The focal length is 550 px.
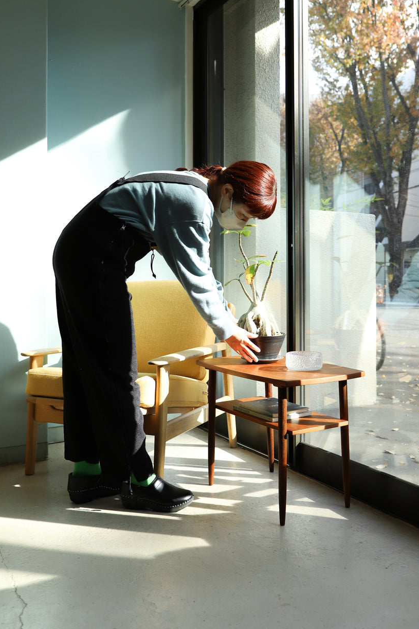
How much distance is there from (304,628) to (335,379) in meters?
0.82

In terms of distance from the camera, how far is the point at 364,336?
86.5 inches

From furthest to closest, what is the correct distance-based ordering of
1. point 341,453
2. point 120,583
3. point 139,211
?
point 341,453 > point 139,211 > point 120,583

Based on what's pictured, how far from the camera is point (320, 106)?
2.37m

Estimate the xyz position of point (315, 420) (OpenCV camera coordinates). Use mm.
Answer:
(393, 393, 2046)

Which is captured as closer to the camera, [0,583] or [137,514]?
[0,583]

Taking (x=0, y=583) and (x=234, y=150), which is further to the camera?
(x=234, y=150)

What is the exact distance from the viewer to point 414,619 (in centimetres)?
137

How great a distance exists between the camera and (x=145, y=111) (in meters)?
3.25

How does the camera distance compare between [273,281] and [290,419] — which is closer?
[290,419]

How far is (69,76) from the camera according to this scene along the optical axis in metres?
3.02

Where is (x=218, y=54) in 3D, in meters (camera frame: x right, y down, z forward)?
(0.05, -1.54, 3.23)

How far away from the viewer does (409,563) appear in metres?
1.65

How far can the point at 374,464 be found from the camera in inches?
83.0

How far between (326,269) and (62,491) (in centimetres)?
144

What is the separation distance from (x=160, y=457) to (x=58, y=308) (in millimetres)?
707

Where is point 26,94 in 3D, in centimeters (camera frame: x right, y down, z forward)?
(-88, -105, 264)

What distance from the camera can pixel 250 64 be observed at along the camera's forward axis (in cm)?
294

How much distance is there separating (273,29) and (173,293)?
141cm

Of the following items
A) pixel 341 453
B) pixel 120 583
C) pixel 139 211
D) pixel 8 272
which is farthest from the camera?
pixel 8 272

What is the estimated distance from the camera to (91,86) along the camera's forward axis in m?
3.09

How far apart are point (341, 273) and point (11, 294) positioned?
1.55 m

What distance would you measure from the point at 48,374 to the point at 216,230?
1378mm
